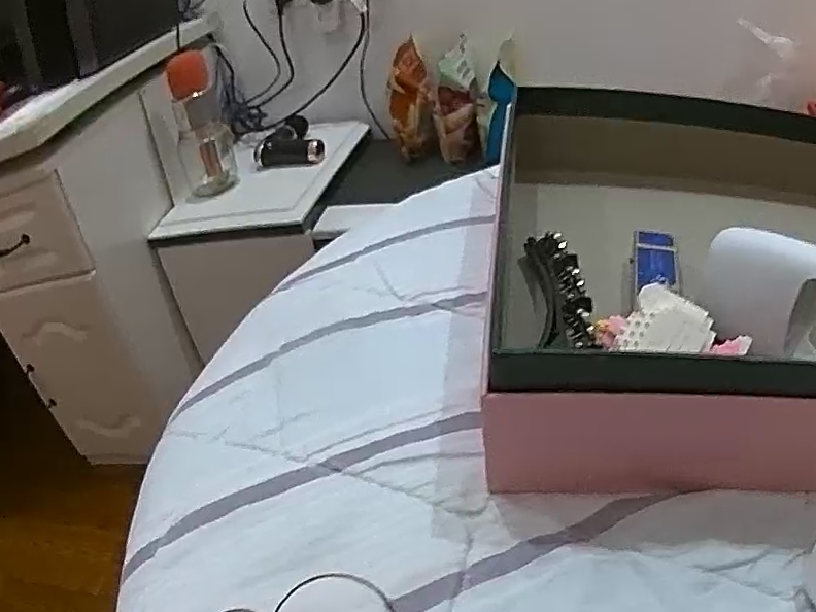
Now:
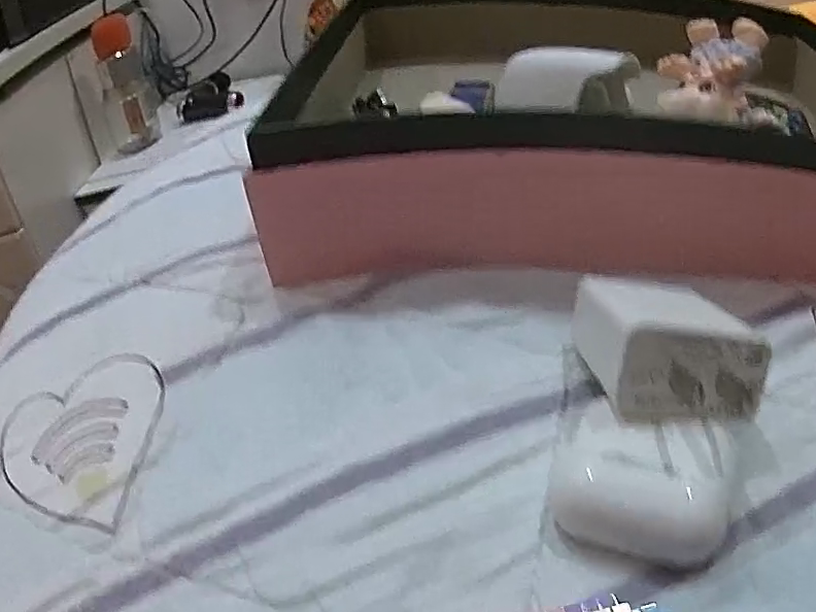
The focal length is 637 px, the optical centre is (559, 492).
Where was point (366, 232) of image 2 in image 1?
[605, 458]
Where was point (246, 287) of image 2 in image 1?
[464, 496]
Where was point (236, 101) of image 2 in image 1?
[317, 150]
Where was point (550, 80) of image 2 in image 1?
[767, 276]
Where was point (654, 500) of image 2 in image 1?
out of view
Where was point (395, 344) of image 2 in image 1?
[646, 590]
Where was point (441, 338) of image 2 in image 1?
[689, 584]
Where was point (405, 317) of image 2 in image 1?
[649, 556]
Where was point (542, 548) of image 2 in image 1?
out of view
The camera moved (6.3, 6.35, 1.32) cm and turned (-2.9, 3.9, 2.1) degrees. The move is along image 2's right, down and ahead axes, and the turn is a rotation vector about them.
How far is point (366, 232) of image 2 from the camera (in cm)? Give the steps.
In image 1: (605, 458)
Lens distortion: too large to triangulate
Estimated depth ~ 18.8 cm
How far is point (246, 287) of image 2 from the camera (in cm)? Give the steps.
In image 1: (464, 496)
Lens distortion: too large to triangulate
Estimated depth ~ 19.3 cm
